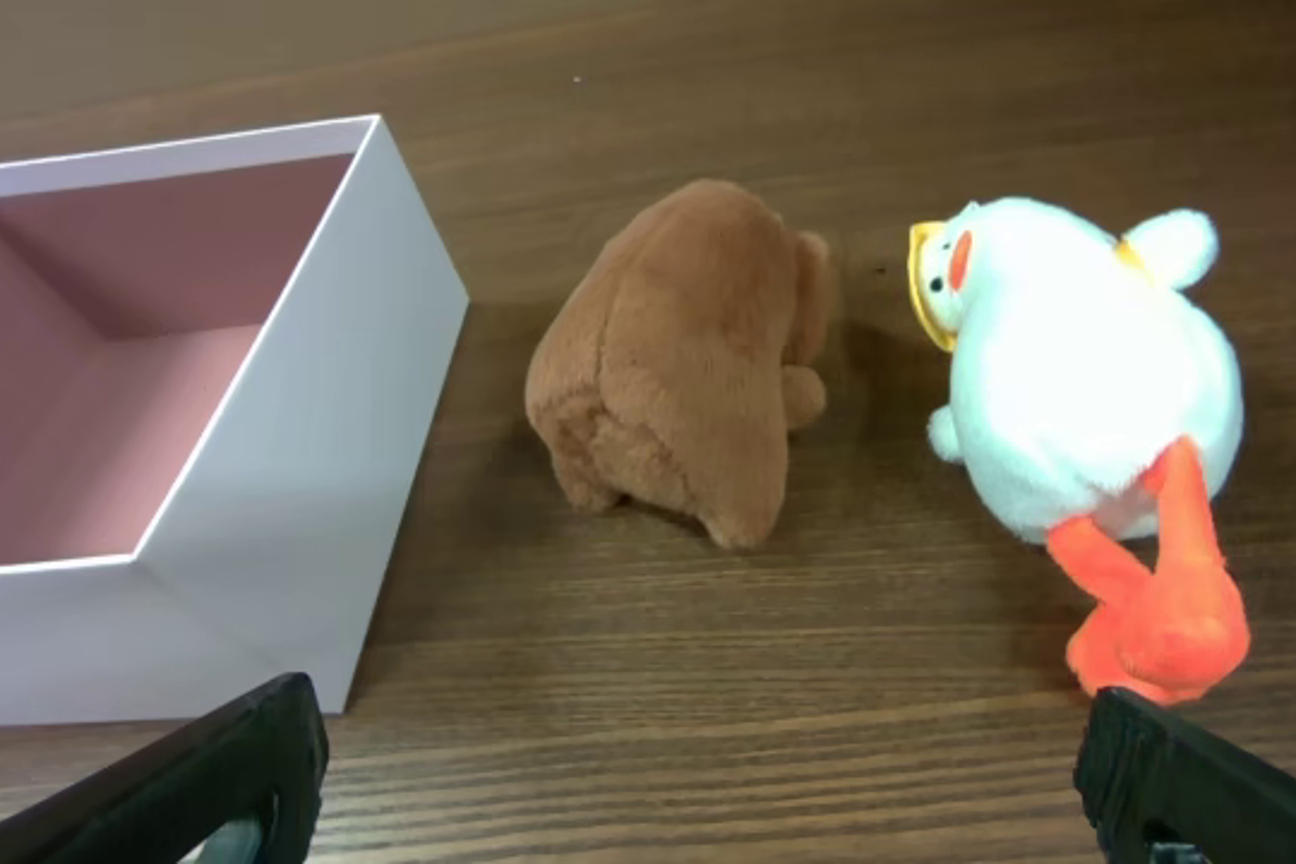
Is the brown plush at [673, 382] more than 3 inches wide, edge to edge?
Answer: Yes.
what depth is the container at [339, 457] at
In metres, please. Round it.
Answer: I'd estimate 0.24 metres.
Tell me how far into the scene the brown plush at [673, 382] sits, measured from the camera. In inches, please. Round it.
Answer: 8 inches or so.
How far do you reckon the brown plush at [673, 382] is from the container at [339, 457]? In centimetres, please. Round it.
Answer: ~11 centimetres
